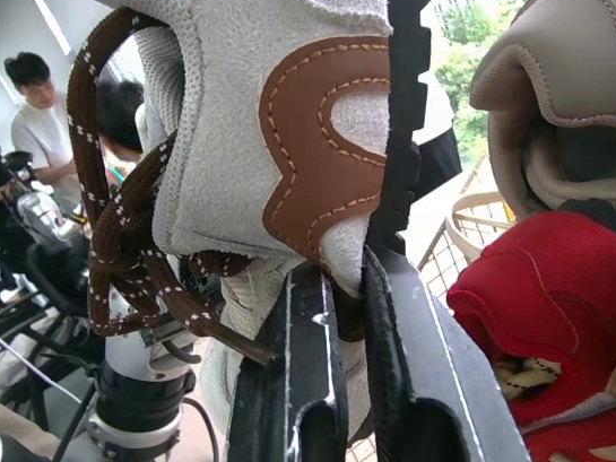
I'd like to know the distance between point x=230, y=316 and point x=257, y=92. [cm]

6 cm.

In terms of distance to the camera, which is greater: point x=257, y=92 or point x=495, y=57?

Point x=495, y=57.

Distance from point x=197, y=128 to point x=275, y=320? [cm]

3 cm.

Say how far point x=114, y=38 is from point x=495, y=57. [cm]

12 cm.

Are the camera and point x=114, y=38 separated by more than 10 cm? Return a boolean.

False

